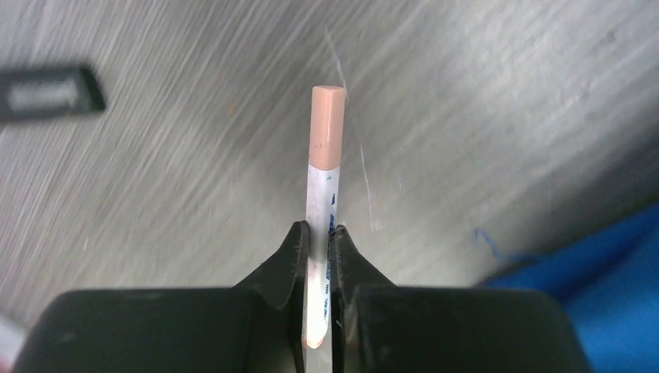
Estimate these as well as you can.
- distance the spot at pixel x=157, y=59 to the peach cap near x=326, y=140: 3.8 inches
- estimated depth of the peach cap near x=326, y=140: 4.7 inches
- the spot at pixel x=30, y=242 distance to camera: 8.6 inches
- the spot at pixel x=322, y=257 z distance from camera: 4.0 inches
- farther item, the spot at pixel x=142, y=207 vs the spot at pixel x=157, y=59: the spot at pixel x=142, y=207
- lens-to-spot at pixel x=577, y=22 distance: 4.9 inches
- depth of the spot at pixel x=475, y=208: 6.4 inches
